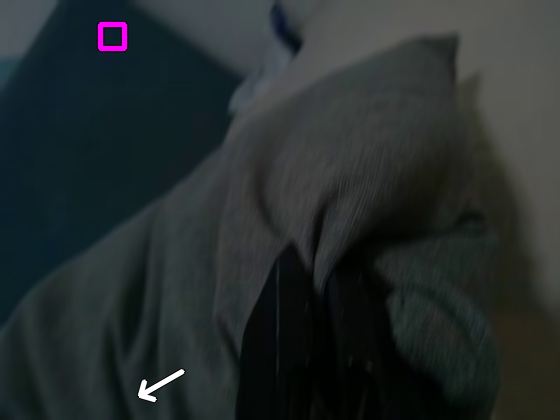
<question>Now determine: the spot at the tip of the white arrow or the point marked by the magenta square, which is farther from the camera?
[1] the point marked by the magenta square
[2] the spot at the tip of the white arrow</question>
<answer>[1] the point marked by the magenta square</answer>
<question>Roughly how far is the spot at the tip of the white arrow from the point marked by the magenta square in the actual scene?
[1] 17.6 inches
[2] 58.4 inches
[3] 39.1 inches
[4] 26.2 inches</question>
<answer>[3] 39.1 inches</answer>
